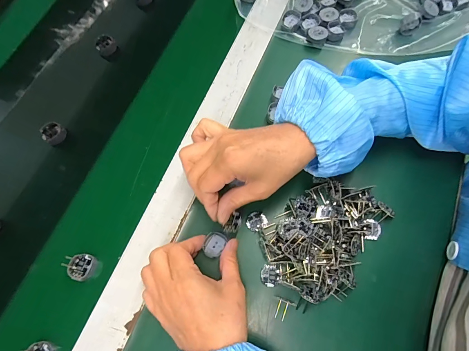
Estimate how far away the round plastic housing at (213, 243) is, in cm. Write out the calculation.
Opposite edges: (220, 232), (208, 257)
True size: about 3.1 cm
Size in the image = sqrt((220 - 208)^2 + (257 - 232)^2) = 28 px
Focal length: about 290 px
Distance = focal length * true size / size in the image = 290 * 3.1 / 28 = 32.1 cm
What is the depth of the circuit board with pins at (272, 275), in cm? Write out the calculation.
Opposite edges: (270, 263), (270, 287)
True size: about 2.6 cm
Size in the image = 287 - 263 = 24 px
Distance = focal length * true size / size in the image = 290 * 2.6 / 24 = 31.4 cm
